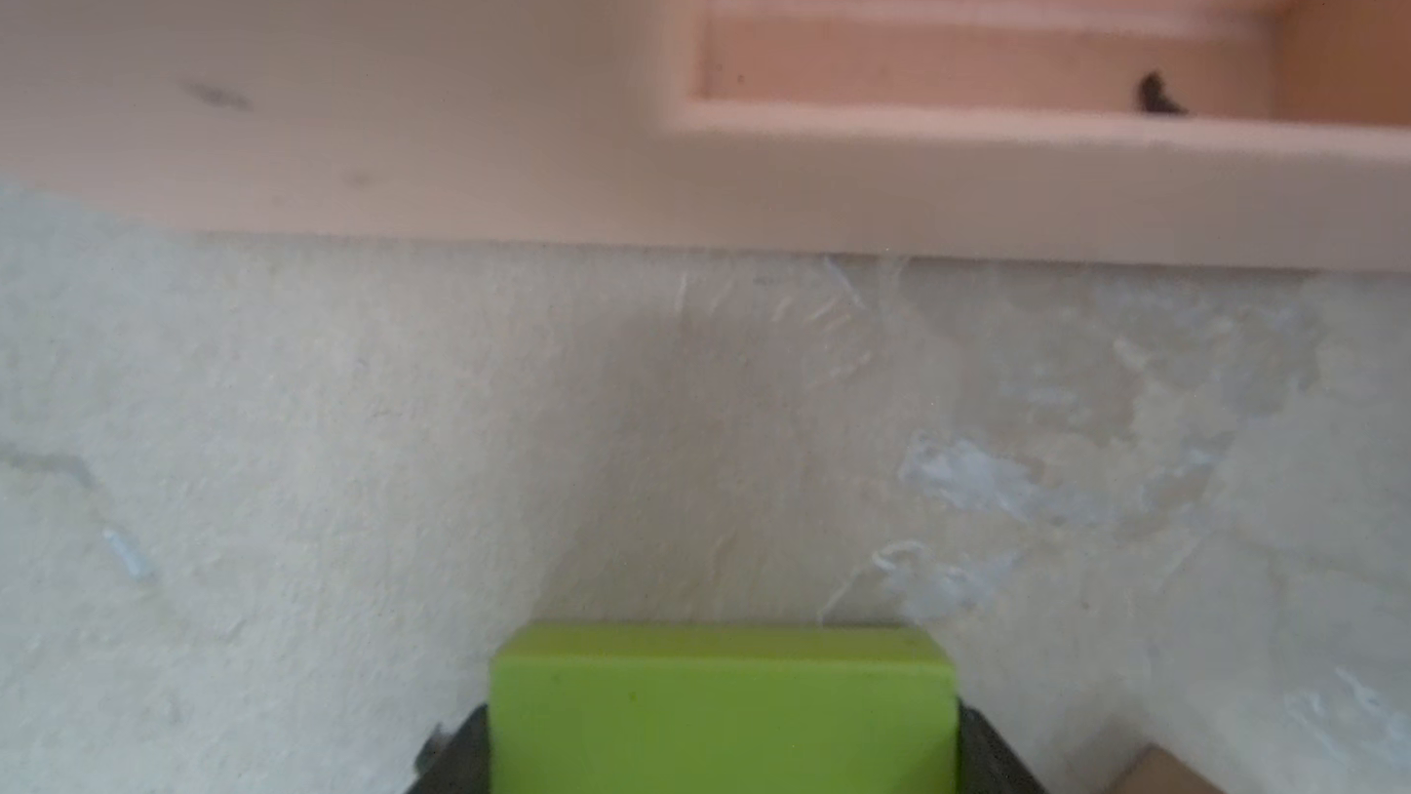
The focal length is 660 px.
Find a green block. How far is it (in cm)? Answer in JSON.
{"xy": [721, 767], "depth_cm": 8.3}
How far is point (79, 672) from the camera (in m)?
0.098
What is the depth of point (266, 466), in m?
0.099
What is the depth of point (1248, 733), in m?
0.103
